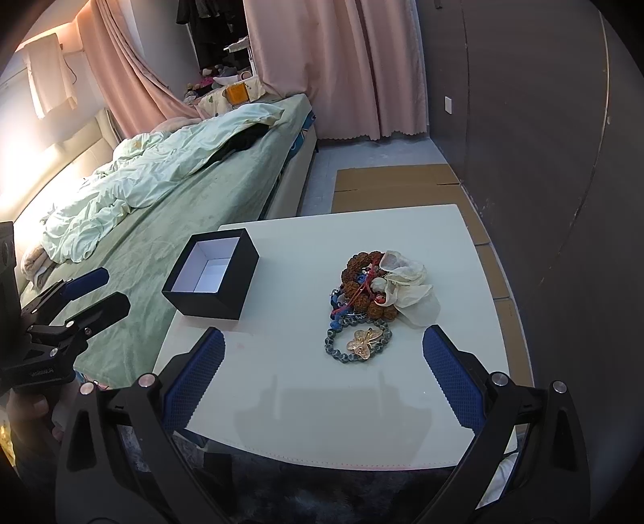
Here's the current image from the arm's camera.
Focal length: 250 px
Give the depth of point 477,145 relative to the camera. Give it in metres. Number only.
0.837
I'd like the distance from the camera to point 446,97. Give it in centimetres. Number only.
102.9
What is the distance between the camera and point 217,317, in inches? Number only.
12.4
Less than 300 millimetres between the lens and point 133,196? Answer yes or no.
No
